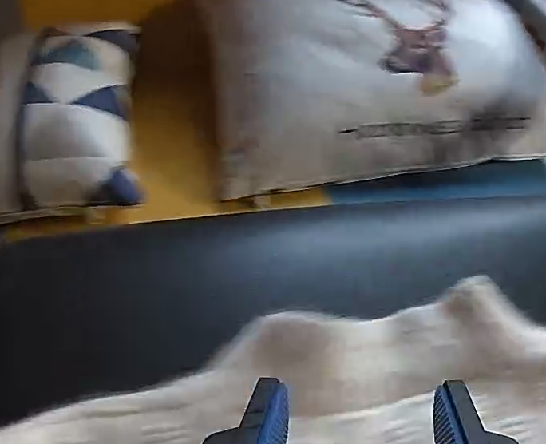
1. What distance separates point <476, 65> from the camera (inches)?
Roughly 22.8 in.
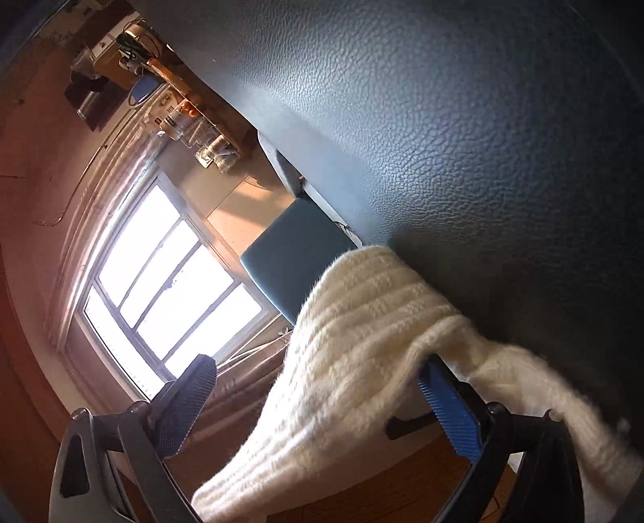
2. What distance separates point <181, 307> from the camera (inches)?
Roughly 51.2 in.
